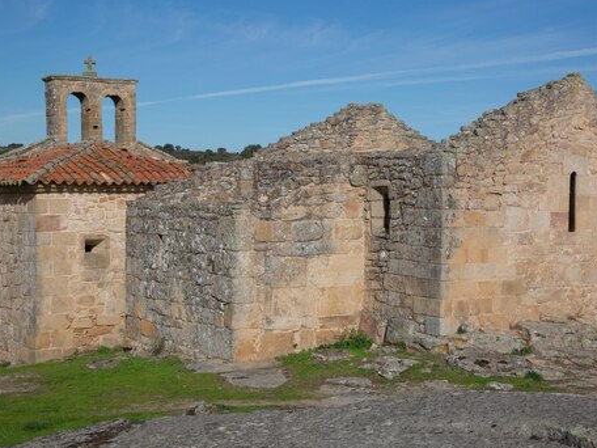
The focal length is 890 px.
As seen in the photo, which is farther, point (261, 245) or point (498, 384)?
point (261, 245)

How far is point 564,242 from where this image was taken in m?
11.9

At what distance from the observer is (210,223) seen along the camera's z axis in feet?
39.2

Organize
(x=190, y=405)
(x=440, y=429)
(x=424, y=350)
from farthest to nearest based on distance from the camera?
1. (x=424, y=350)
2. (x=190, y=405)
3. (x=440, y=429)

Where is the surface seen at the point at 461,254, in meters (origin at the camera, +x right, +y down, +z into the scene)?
(2.03, 0.38, 11.06)

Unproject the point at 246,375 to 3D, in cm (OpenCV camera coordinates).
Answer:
(-61, 180, 1063)

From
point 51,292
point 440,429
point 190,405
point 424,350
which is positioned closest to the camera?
point 440,429

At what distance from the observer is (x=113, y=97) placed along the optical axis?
56.4 ft

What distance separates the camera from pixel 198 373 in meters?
10.9

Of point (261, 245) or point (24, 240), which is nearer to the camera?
point (261, 245)

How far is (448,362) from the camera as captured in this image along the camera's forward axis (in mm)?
10400

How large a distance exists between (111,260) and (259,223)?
395 cm

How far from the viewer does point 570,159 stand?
1191 centimetres

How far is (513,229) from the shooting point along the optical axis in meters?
11.4

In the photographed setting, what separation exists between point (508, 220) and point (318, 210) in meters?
2.51

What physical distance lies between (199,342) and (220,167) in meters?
2.82

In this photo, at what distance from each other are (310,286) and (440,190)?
224cm

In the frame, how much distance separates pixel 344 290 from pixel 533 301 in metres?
2.51

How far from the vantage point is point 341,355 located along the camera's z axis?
11.3 metres

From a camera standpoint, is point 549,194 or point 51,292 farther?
point 51,292

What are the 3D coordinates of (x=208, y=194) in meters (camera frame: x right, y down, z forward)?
(-1.34, -0.44, 13.40)

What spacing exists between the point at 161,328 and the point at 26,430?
4.99 meters

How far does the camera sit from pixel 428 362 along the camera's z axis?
34.5ft
